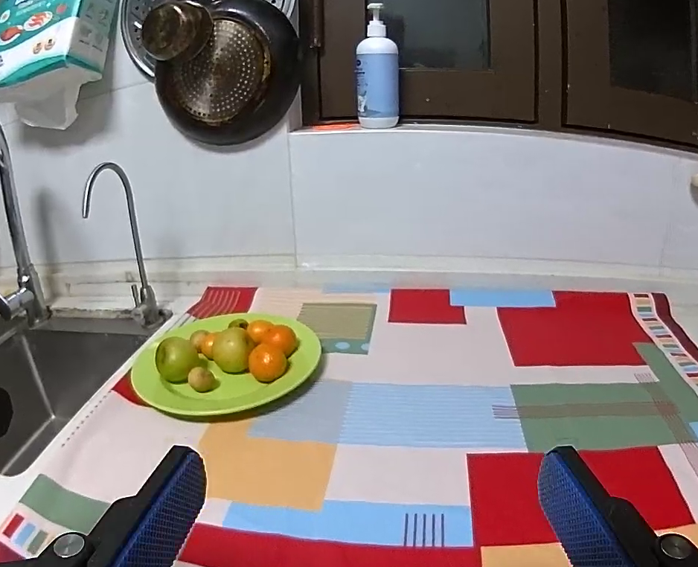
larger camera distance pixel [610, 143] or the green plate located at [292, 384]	pixel [610, 143]
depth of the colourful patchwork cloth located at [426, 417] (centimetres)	42.0
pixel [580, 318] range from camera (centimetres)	58.6
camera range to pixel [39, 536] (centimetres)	26.6
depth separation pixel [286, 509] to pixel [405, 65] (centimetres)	34.0
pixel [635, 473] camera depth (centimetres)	31.5
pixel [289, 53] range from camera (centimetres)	57.9
